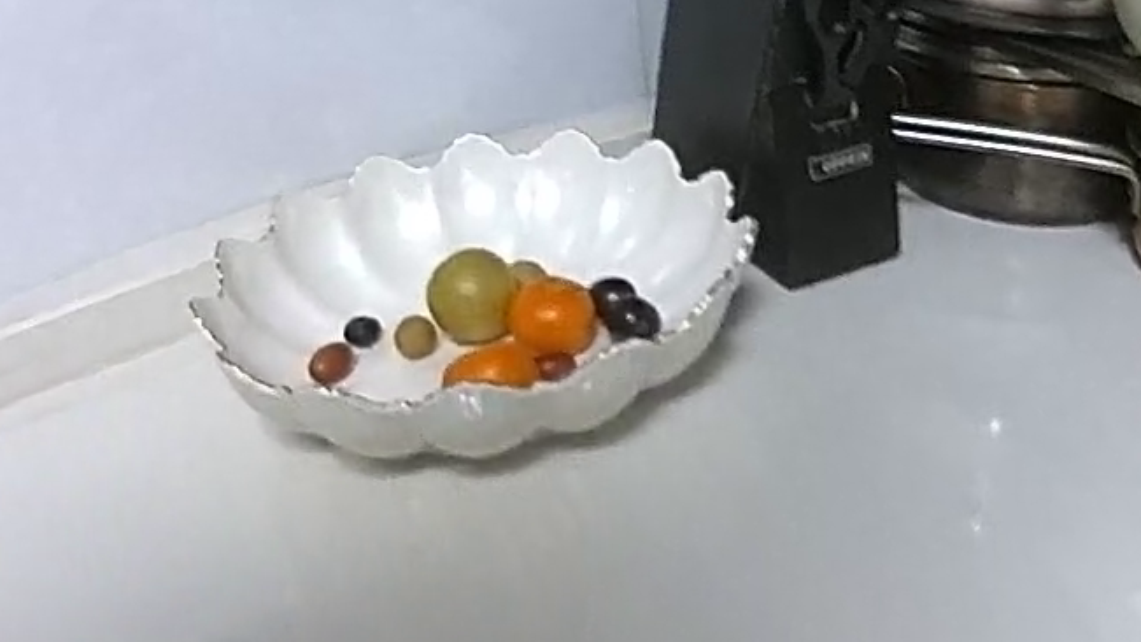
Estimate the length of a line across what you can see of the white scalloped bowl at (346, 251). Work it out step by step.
Physical size ≈ 27.2 cm
Opposite edges: (221, 357), (755, 231)
Apparent size = √((755 - 221)² + (357 - 231)²) = 549 px
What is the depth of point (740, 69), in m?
0.560
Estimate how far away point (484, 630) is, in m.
0.409
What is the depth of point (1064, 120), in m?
0.614
